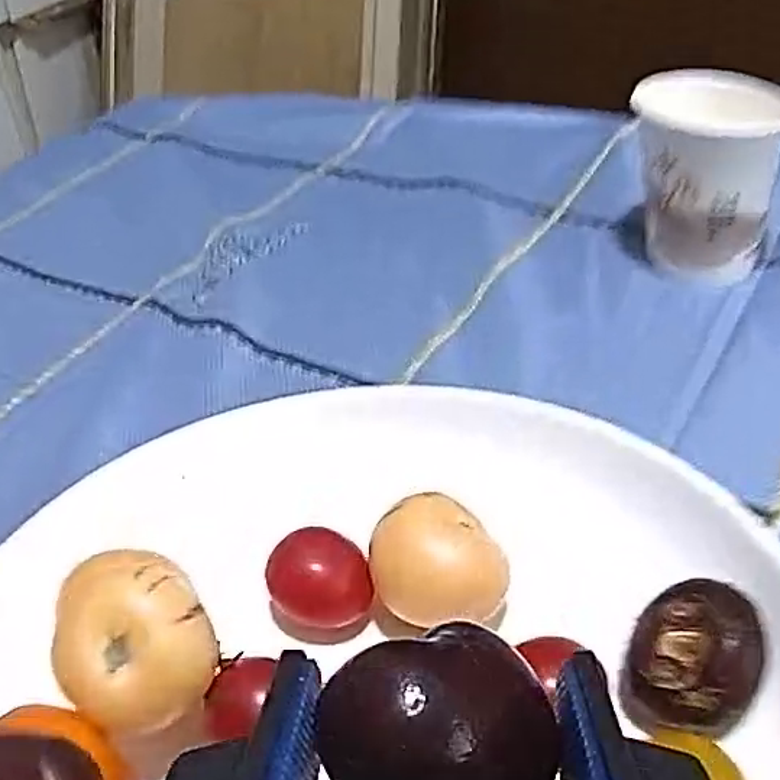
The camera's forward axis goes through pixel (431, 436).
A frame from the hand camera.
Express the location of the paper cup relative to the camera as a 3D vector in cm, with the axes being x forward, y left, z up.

[34.3, -11.3, 13.5]

